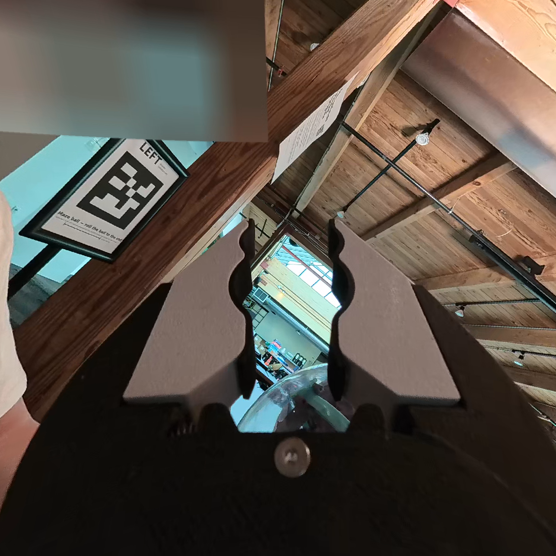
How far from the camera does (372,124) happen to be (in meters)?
3.072

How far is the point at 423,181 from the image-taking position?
3.260 meters

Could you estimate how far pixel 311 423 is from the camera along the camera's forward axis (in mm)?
219

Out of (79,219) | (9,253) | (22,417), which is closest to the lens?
(9,253)

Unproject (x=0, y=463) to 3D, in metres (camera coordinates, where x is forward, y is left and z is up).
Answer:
(0.315, 0.258, -0.170)

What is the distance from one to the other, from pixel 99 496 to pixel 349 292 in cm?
7.0

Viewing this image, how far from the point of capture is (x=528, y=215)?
106.94 inches

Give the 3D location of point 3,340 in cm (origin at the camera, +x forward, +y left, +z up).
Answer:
(31.3, 26.4, -5.7)

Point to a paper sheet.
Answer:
[313, 126]

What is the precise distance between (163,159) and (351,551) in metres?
0.786

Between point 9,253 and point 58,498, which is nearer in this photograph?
point 58,498

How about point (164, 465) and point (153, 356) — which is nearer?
point (164, 465)

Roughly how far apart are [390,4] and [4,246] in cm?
151.1

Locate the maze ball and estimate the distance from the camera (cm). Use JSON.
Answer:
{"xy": [294, 405], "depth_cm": 22.6}

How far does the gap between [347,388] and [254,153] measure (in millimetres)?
958

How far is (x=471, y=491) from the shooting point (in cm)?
4.8

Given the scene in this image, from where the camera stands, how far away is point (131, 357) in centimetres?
7.4

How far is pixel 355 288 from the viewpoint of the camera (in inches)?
3.57

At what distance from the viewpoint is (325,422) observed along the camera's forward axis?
215mm

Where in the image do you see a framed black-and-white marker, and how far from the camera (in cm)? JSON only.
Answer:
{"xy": [108, 200], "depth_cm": 65.9}
